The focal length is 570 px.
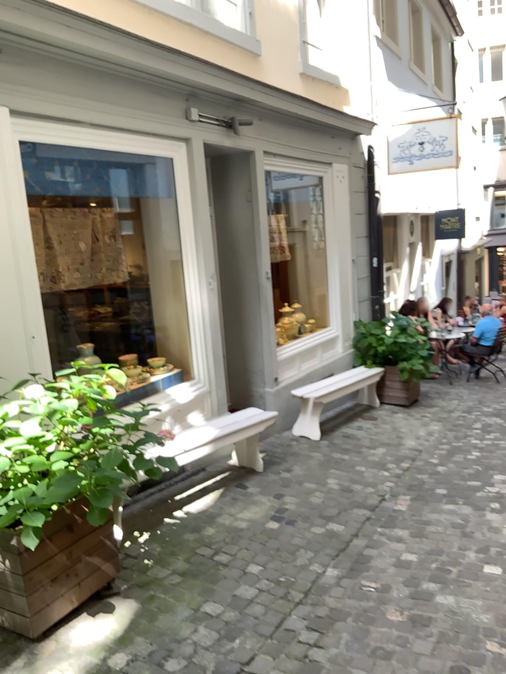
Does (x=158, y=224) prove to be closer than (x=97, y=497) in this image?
No

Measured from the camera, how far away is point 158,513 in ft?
12.3

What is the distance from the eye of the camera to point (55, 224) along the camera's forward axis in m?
3.93

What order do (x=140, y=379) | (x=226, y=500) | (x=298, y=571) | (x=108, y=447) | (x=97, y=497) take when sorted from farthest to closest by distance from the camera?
(x=140, y=379), (x=226, y=500), (x=298, y=571), (x=108, y=447), (x=97, y=497)

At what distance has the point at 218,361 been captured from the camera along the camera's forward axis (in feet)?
15.7

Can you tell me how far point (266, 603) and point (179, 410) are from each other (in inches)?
74.3

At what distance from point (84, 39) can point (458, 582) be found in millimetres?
3582

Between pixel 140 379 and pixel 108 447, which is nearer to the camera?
pixel 108 447

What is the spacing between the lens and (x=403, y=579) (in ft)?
9.51

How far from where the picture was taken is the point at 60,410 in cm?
242

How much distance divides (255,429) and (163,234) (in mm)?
1745

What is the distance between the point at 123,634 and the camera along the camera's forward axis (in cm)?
245

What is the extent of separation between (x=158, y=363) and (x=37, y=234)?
1.51 m

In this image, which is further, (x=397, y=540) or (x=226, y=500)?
(x=226, y=500)

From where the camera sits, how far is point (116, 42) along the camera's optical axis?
11.2ft

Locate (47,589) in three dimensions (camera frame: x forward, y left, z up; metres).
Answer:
(2.42, 0.88, -1.09)

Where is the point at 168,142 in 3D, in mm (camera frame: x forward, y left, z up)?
(4242, 638, 1444)

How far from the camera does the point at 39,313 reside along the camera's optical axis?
325cm

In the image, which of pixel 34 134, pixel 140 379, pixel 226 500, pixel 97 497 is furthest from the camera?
pixel 140 379

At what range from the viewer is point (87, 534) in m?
2.60

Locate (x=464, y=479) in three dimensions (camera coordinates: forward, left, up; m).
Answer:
(4.33, -1.60, -1.10)

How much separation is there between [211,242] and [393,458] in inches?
94.6

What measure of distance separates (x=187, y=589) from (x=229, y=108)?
3.72 meters
